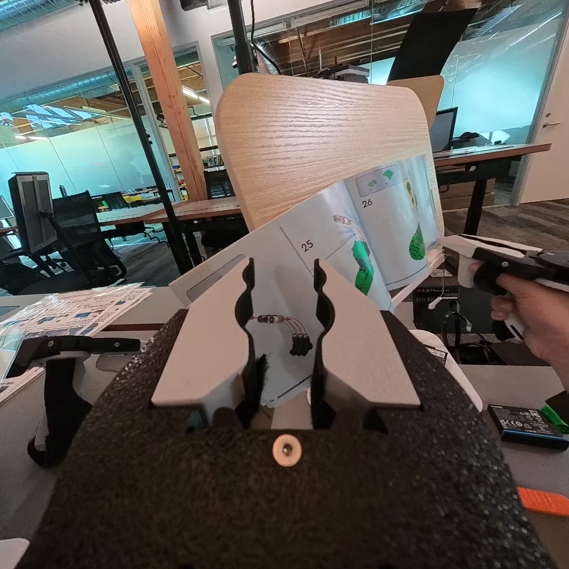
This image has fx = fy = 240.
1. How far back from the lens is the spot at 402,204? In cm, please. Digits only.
27
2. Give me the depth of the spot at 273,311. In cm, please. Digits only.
18
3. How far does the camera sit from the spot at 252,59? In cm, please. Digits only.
37
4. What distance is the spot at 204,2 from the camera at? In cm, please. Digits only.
267
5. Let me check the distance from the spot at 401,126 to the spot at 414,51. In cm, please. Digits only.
115
